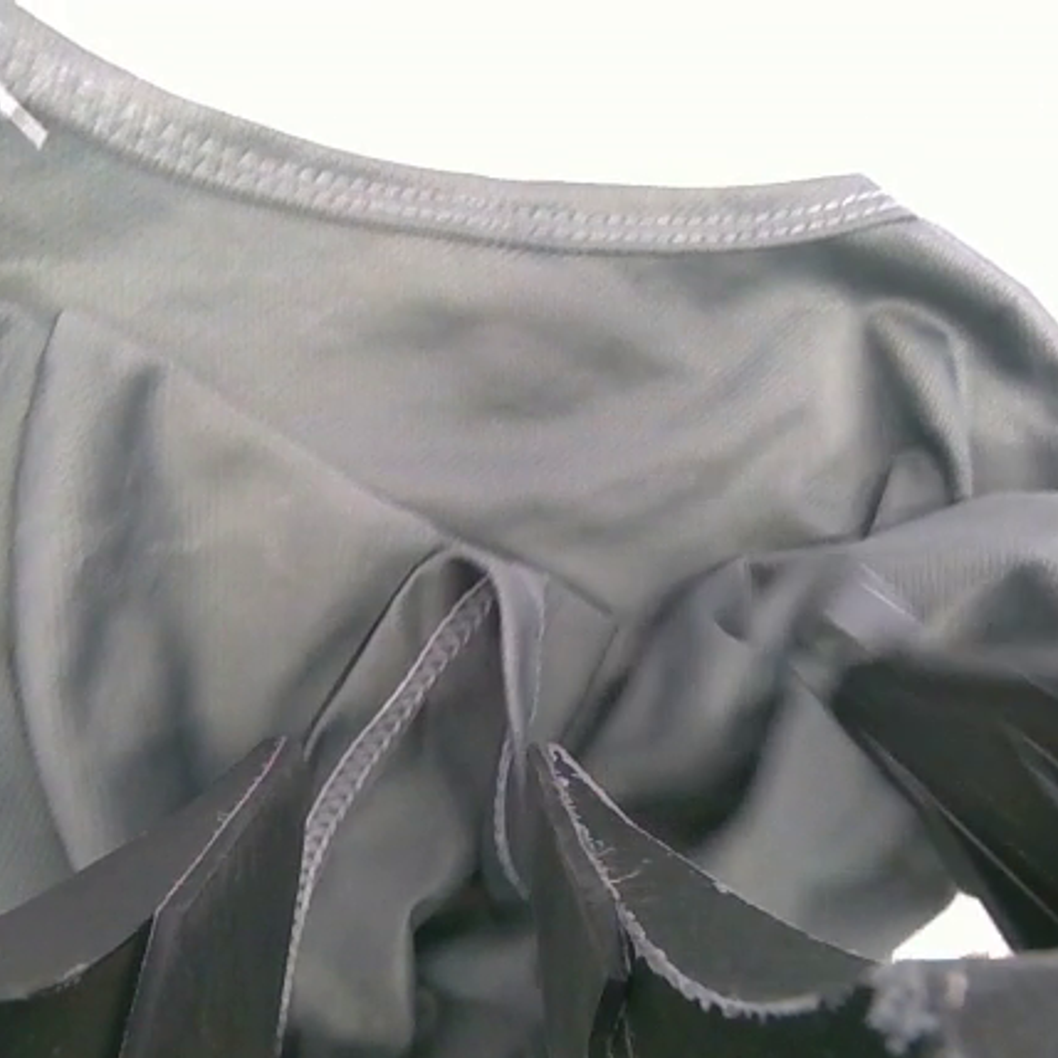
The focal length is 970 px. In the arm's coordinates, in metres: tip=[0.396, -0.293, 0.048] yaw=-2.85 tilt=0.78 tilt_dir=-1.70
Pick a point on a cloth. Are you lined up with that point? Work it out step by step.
Cloth: at (122, 433)
Where the gripper would land if lowered vertically: (367, 723)
Offset right in the picture ≈ -0.038 m
Offset up in the picture ≈ 0.050 m
Picture right, in the arm's axes = (cos(yaw), sin(yaw)) = (cos(-2.85), sin(-2.85)) = (-0.958, -0.287)
Picture up, in the arm's axes = (-sin(yaw), cos(yaw)) = (0.287, -0.958)
Move = offset right × picture right + offset up × picture up = -0.038 × (-0.958, -0.287) + 0.050 × (0.287, -0.958) = (0.051, -0.037) m
New position = tip + move = (0.396, -0.293) + (0.051, -0.037) = (0.447, -0.330) m
Length of the move = √(0.051² + (-0.037)²) = 0.063 m
Lined up (within 0.02 m)? 0.063 ≥ 0.02, so no
